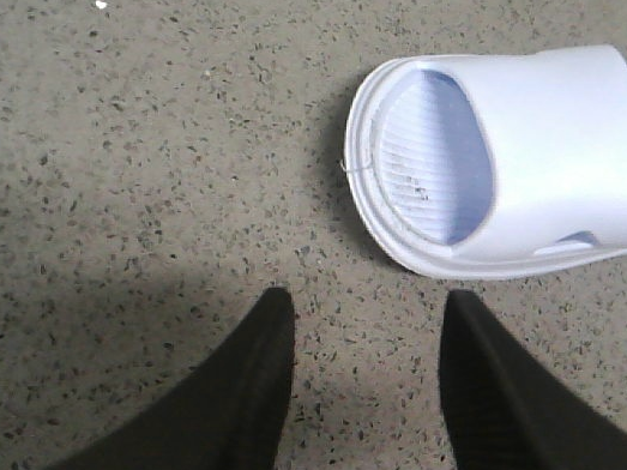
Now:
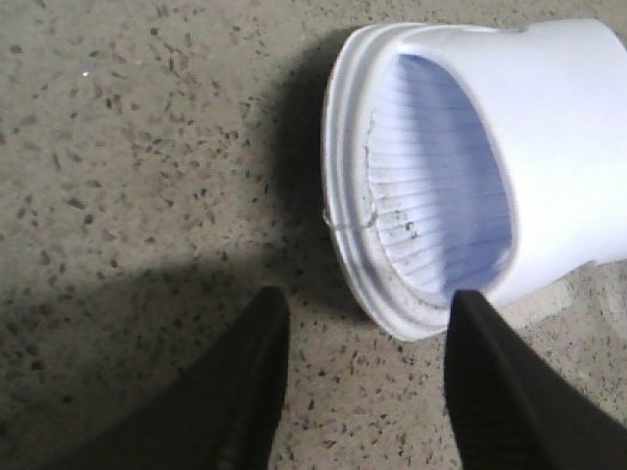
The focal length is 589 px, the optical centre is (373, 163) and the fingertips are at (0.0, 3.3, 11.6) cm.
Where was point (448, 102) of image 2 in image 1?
[457, 104]
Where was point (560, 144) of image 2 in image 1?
[548, 136]
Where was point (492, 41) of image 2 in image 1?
[501, 61]
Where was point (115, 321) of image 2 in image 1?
[206, 219]
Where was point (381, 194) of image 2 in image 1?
[394, 161]
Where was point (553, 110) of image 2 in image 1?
[545, 111]
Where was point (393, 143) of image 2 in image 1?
[410, 131]
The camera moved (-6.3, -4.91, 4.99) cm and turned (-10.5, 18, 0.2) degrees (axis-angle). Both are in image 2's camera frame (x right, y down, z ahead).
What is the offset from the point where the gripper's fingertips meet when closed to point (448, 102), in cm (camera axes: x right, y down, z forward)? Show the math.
Same point in image 1: (457, 104)
Lens distortion: small
Without the rotation = (457, 104) rotated by (10.5, -18, -0.2) degrees = (269, -10)
Parallax in x = 269 - 448 = -179 px
Pixels from centre = 269 - 373 = -104 px
Depth = (focal length * move right - pixels from centre * move ahead) / parallax = (589 * (-6.3) - (-104) * 4.99) / (-179) = (-3710.7 - (-518.96)) / (-179) = -3191.74 / (-179) = 17.8 cm
Right of the camera = (x - centre x) * depth / focal length = (448 - 373) * 17.8 / 589 = 2.3 cm
Down from the camera = (y - centre y) * depth / focal length = (102 - 163) * 17.8 / 589 = -1.8 cm
Offset = (right, down, depth) - fingertips = (2.3, -1.8, 17.8) - (0.0, 3.3, 11.6) = (2.3, -5.1, 6.2) cm
Would the fingertips close on that exact spot? no
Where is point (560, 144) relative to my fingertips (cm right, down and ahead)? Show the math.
Same point in image 1: (548, 136)
Lens distortion: small
Without the rotation = (548, 136) rotated by (10.5, -18, -0.2) degrees = (359, 28)
Parallax in x = 359 - 560 = -201 px
Pixels from centre = 359 - 373 = -14 px
Depth = (focal length * move right - pixels from centre * move ahead) / parallax = (589 * (-6.3) - (-14) * 4.99) / (-201) = (-3710.7 - (-69.86)) / (-201) = -3640.84 / (-201) = 18.1 cm
Right of the camera = (x - centre x) * depth / focal length = (560 - 373) * 18.1 / 589 = 5.7 cm
Down from the camera = (y - centre y) * depth / focal length = (144 - 163) * 18.1 / 589 = -0.6 cm
Offset = (right, down, depth) - fingertips = (5.7, -0.6, 18.1) - (0.0, 3.3, 11.6) = (5.7, -3.9, 6.5) cm
Would the fingertips close on that exact spot? no
